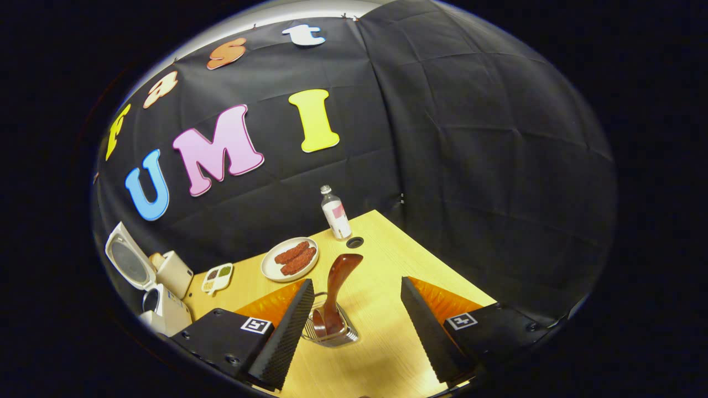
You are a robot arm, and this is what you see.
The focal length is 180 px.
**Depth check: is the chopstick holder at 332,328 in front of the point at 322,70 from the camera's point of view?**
yes

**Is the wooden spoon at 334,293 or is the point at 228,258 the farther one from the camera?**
The point at 228,258 sits farther back.

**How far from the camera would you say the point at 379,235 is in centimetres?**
Looks like 52.3 centimetres.

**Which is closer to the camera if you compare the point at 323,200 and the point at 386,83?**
Should be the point at 323,200.

